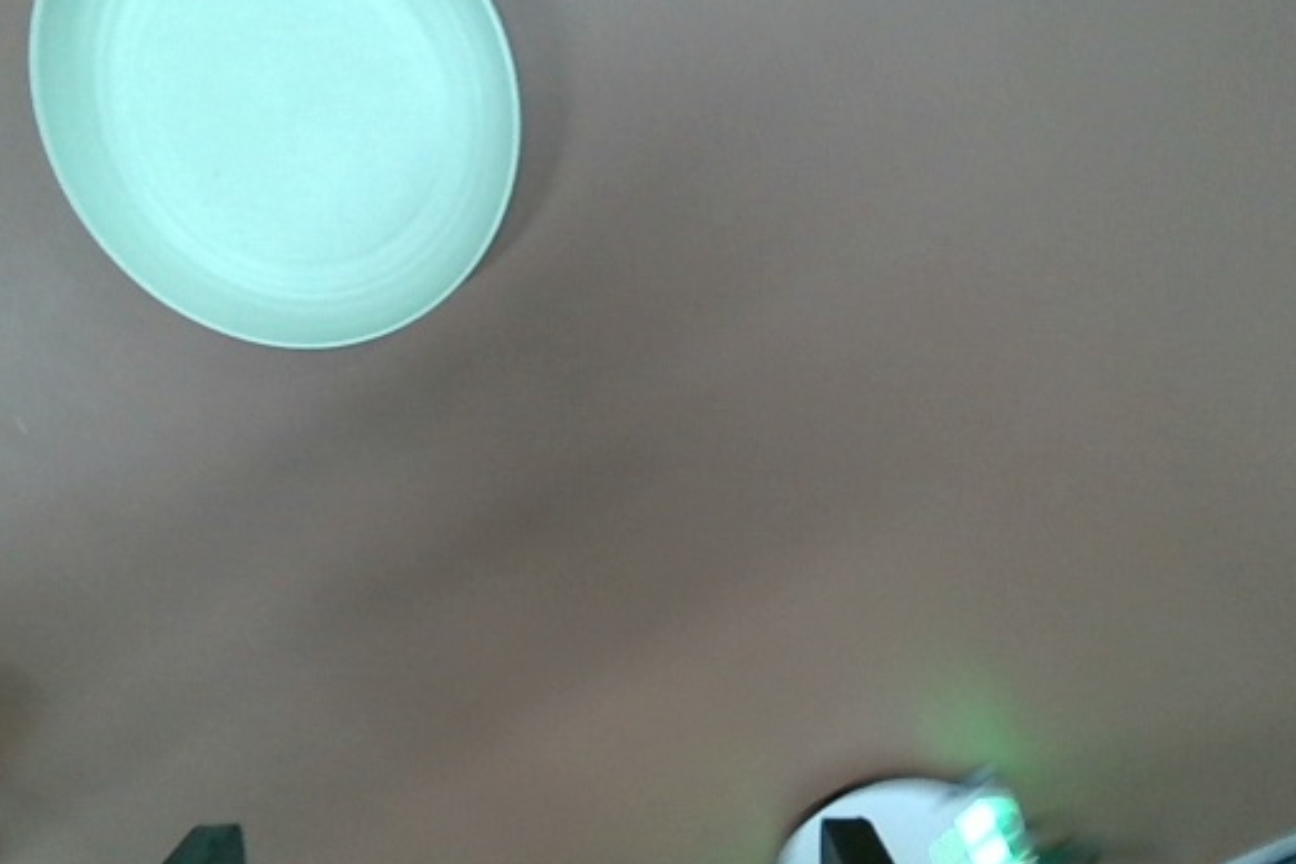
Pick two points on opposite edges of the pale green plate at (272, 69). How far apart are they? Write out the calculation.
Actual size ≈ 22.6 cm
Edges: (36, 110), (518, 110)
Size in the image = 518 - 36 = 482 px
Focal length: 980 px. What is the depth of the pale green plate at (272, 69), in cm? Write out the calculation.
Distance from the camera = focal length · actual size / size in the image = 980 · 22.6 / 482 = 46.0 cm
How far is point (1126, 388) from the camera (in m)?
0.549
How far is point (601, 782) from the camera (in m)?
0.680
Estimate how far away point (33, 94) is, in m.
0.440
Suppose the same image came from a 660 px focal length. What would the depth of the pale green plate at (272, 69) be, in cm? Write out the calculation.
Distance from the camera = focal length · actual size / size in the image = 660 · 22.6 / 482 = 30.9 cm
